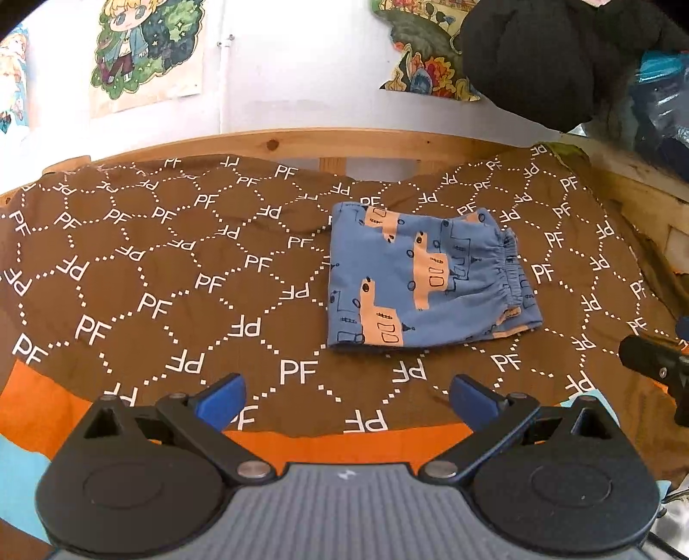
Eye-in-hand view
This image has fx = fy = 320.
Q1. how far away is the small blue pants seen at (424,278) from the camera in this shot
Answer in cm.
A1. 34.0

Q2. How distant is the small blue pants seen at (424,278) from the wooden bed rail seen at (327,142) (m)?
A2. 0.346

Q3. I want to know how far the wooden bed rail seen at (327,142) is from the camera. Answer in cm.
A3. 53.5

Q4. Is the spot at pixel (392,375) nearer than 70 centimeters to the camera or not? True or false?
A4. True.

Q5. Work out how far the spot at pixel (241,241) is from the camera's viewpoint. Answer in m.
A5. 0.425

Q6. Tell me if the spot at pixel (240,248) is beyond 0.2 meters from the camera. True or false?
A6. True.

